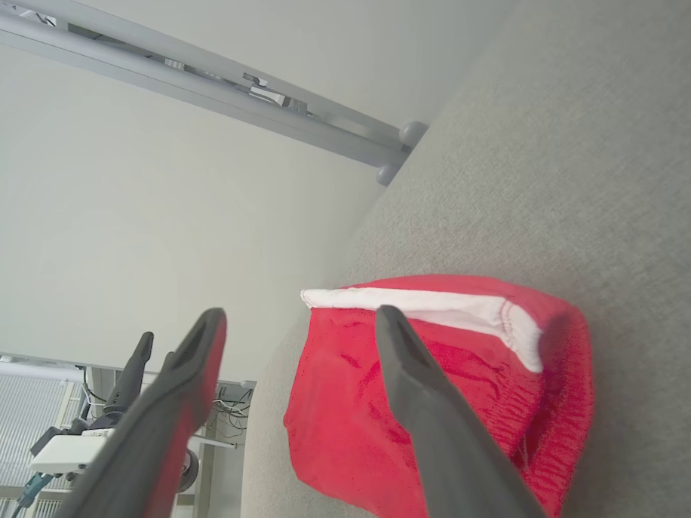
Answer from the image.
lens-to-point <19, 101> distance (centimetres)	47
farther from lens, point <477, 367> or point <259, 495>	point <259, 495>
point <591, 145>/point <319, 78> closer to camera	point <591, 145>
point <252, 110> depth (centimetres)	52
